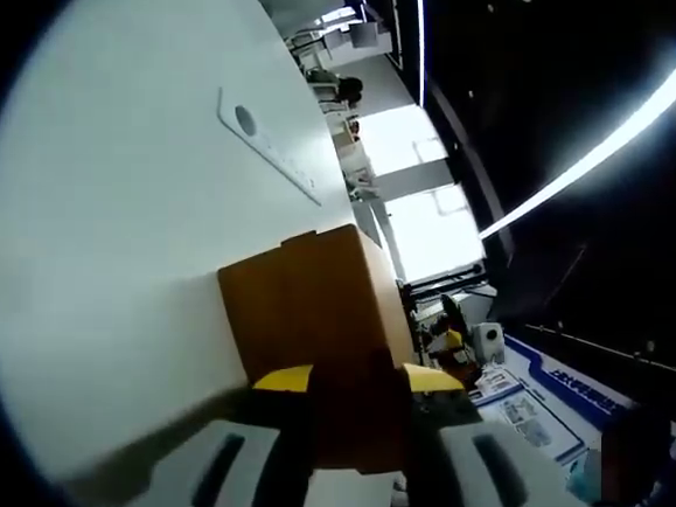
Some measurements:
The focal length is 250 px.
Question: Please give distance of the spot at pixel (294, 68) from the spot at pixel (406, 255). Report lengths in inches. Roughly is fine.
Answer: approx. 175 inches

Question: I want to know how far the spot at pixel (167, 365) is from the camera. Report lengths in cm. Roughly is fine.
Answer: approx. 8 centimetres

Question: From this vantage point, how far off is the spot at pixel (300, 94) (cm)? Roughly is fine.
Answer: approx. 56 centimetres

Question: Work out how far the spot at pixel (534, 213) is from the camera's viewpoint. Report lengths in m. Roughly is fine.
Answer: approx. 2.60 metres

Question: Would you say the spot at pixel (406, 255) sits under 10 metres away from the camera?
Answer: yep

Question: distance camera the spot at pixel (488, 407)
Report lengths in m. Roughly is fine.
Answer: approx. 1.84 metres

